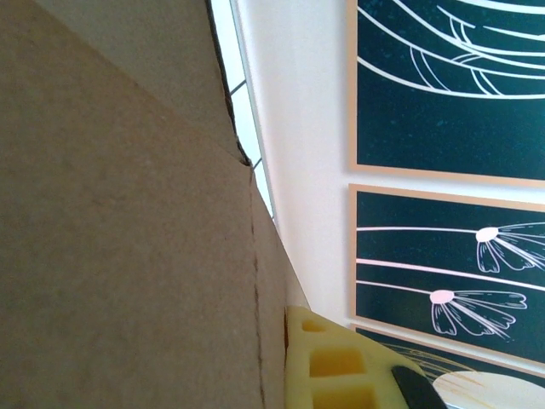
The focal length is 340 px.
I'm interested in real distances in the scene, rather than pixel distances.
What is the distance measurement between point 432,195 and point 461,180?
38mm

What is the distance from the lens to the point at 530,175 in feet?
1.172

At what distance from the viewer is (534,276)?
438mm

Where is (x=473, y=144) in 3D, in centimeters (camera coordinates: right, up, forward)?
(21.8, 6.7, 36.0)

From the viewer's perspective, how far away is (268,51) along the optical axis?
1.231 feet

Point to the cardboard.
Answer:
[128, 256]

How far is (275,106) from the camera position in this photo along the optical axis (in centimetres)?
41.6

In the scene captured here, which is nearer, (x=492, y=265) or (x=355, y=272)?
(x=492, y=265)

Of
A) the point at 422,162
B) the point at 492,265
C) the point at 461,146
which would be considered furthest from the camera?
the point at 492,265

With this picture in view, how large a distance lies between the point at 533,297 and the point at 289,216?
36.0cm

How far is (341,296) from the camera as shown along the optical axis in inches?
24.71

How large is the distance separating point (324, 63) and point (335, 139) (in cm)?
9.3

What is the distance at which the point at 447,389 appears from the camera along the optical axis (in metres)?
0.700

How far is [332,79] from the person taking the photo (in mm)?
372

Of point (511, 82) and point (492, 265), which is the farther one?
point (492, 265)

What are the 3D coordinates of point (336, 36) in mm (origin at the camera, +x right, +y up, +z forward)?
(67, 173, 341)

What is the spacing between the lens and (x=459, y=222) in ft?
1.408

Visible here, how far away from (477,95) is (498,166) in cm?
8.8
